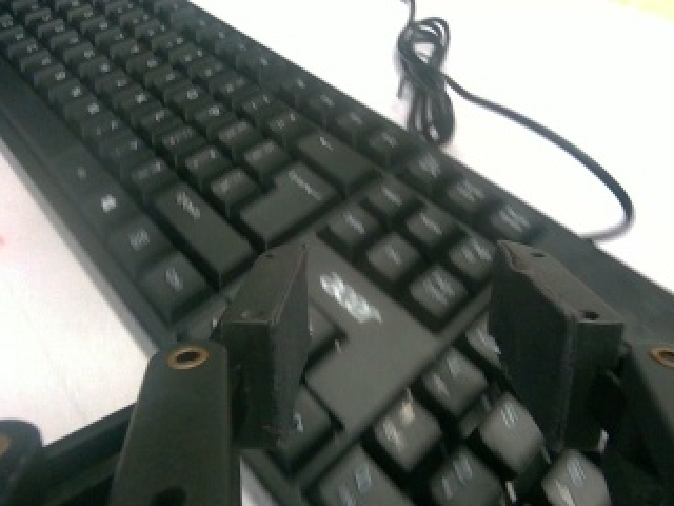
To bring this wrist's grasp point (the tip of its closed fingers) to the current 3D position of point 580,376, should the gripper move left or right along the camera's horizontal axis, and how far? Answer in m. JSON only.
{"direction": "right", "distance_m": 0.024}

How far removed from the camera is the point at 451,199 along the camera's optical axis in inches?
6.46

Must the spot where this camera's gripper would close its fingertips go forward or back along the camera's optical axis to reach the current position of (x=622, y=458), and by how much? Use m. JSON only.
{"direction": "back", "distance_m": 0.047}

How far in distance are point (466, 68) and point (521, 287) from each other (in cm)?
21.3

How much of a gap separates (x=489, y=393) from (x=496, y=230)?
0.188 feet

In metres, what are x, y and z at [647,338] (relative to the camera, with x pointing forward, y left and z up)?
(0.130, -0.092, -0.025)

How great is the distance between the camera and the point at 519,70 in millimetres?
258

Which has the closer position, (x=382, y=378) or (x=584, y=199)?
(x=382, y=378)

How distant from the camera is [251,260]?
156 mm

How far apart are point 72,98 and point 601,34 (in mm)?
308

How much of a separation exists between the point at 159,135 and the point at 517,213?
0.148m

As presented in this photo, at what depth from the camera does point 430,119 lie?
0.224 m

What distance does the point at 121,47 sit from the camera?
24.4cm

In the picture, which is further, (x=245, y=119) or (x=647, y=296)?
(x=245, y=119)

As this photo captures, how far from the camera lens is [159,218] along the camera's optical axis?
0.171 meters

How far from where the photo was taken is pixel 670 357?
0.064m

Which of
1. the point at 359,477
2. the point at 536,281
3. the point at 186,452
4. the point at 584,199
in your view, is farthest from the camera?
the point at 584,199

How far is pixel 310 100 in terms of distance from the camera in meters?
0.205

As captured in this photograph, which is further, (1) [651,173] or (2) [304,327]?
(1) [651,173]

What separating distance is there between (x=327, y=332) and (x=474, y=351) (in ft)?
0.142

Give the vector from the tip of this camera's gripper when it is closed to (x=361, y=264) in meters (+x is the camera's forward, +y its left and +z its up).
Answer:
(0.040, 0.006, 0.003)

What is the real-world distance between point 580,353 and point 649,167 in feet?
0.596

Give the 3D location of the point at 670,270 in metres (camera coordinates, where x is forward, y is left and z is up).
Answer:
(0.168, -0.128, -0.007)

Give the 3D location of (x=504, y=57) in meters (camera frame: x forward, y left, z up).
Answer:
(0.267, -0.100, 0.116)

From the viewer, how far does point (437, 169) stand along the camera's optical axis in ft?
0.566

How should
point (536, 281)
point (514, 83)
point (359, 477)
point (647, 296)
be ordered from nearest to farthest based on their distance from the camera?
1. point (536, 281)
2. point (359, 477)
3. point (647, 296)
4. point (514, 83)

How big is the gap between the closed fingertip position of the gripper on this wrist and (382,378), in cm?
3.5
